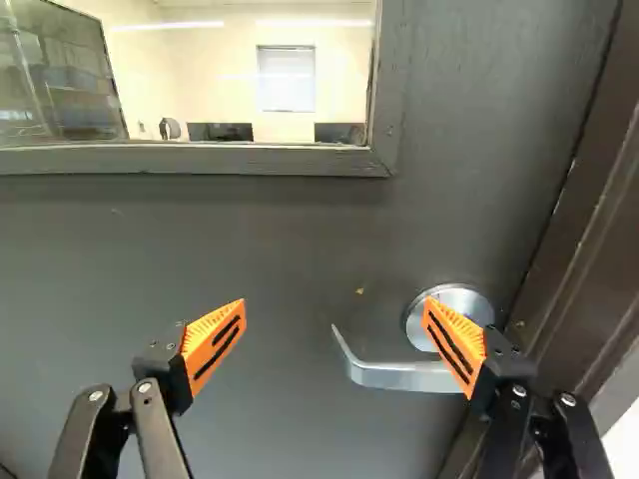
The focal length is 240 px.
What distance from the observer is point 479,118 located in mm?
186

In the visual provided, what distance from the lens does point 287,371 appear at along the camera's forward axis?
30.3 centimetres

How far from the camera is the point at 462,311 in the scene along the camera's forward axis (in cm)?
23.3

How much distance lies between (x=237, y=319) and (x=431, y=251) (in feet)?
0.594

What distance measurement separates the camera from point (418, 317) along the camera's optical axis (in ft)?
0.802

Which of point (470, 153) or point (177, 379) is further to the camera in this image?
point (470, 153)

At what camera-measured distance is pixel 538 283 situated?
0.214m

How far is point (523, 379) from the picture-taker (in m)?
0.108

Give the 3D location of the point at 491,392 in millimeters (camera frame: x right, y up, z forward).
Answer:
(76, -66, 109)

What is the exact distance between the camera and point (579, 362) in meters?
0.183

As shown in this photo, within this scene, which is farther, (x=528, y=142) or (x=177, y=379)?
(x=528, y=142)

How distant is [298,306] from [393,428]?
0.245 meters

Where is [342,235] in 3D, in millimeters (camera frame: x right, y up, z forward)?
(14, 15, 227)

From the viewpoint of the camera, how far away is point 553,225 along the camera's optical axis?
0.657 ft

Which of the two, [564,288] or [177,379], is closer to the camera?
[177,379]

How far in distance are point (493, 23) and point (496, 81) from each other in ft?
0.121

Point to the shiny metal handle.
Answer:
(399, 375)

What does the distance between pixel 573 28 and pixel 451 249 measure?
18.1 centimetres
